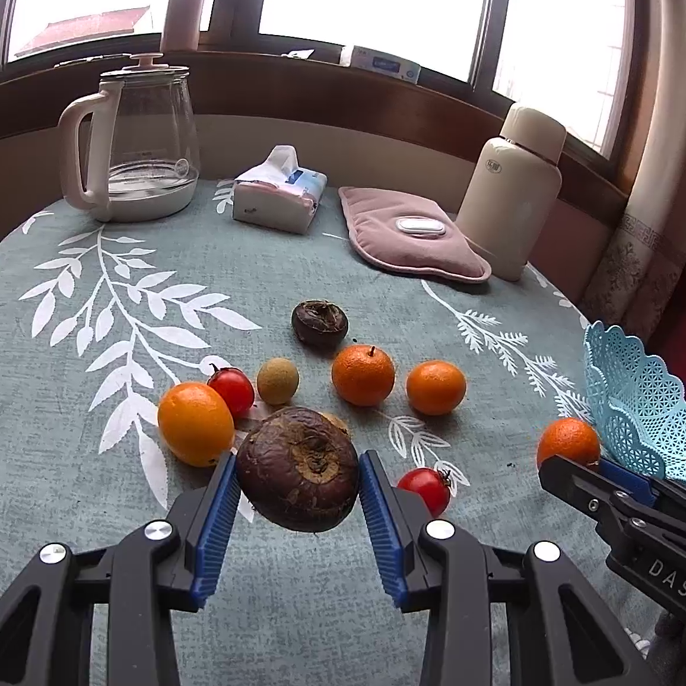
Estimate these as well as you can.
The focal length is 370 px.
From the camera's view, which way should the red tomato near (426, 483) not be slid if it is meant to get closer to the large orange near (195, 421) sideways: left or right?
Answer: Right
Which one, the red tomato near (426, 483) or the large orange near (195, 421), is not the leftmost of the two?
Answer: The red tomato
